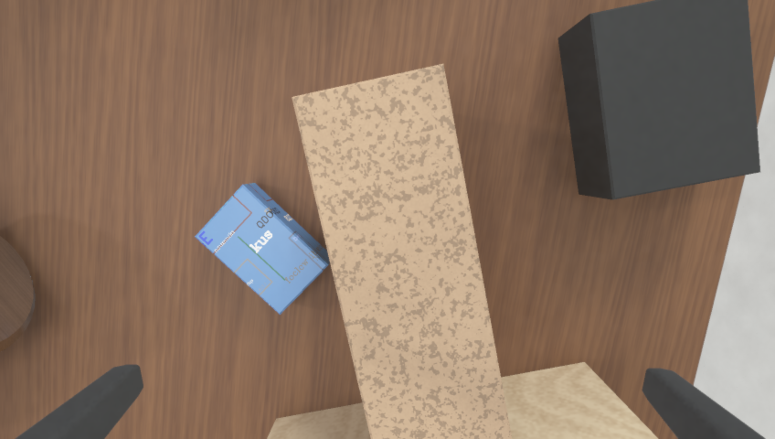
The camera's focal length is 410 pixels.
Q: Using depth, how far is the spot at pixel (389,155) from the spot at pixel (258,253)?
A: Approx. 4 inches.
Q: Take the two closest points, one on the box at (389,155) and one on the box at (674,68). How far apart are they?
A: Approx. 3 inches.
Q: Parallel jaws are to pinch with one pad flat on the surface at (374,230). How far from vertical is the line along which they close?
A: Approx. 0 deg.
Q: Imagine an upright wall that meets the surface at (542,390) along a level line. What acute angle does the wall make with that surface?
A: Approx. 0 deg.
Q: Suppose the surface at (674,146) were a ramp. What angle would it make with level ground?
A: Approx. 0 deg.
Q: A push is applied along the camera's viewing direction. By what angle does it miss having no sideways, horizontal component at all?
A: Approx. 8 deg.
